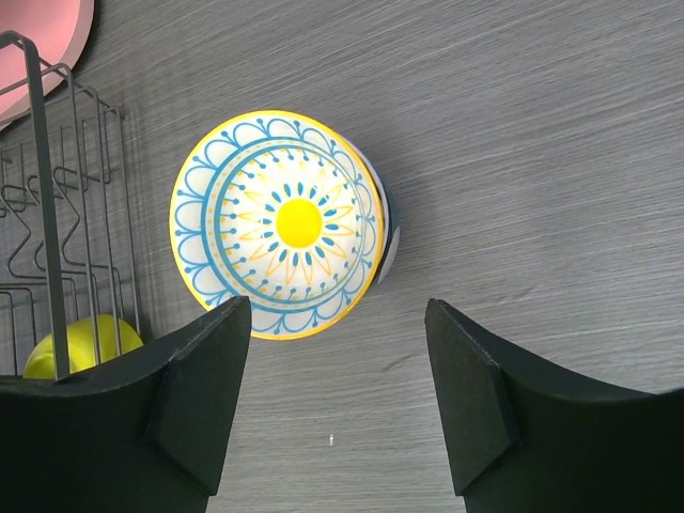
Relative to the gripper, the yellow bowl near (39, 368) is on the left.
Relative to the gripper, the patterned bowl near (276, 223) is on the left.
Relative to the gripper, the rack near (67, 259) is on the left.
